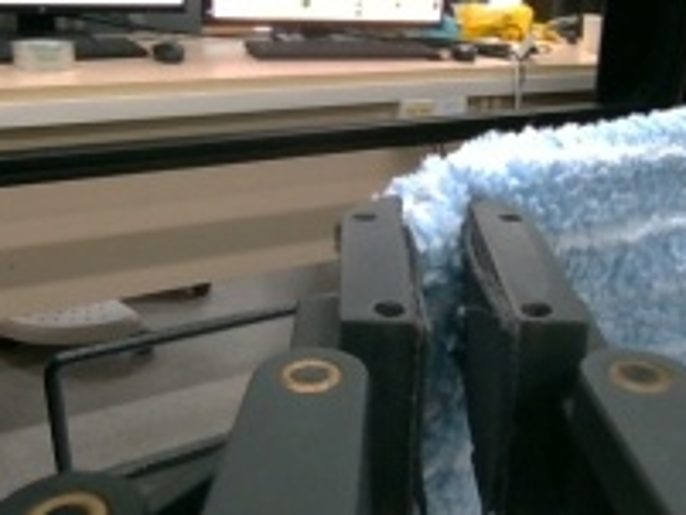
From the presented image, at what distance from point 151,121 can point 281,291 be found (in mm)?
964

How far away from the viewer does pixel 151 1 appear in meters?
1.62

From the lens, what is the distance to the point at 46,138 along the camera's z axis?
120.4cm

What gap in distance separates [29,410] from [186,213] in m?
0.57

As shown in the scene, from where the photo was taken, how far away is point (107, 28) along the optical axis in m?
1.63

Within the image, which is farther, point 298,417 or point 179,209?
point 179,209

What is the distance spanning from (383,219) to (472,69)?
1580mm

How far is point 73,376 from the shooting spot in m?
1.74

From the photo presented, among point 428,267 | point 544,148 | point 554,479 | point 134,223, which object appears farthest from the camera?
point 134,223

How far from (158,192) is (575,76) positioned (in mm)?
996

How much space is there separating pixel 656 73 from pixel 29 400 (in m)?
1.48

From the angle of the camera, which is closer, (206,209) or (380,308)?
(380,308)

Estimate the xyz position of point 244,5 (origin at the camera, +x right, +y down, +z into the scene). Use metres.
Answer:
(-0.226, -0.580, 1.674)

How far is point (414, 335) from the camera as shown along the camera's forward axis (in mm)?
81

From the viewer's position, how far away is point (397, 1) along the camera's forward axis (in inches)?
70.76

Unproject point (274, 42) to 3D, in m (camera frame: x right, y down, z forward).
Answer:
(-0.150, -0.476, 1.617)

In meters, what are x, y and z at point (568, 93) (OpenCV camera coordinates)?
(0.535, -0.390, 1.729)

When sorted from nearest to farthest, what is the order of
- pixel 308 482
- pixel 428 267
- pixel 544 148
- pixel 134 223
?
pixel 308 482 < pixel 428 267 < pixel 544 148 < pixel 134 223

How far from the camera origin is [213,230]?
4.848 ft

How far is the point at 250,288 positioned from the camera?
2.18 metres

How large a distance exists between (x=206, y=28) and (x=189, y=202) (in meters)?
0.52

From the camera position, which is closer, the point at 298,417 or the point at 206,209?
the point at 298,417

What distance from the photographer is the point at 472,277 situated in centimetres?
9.5
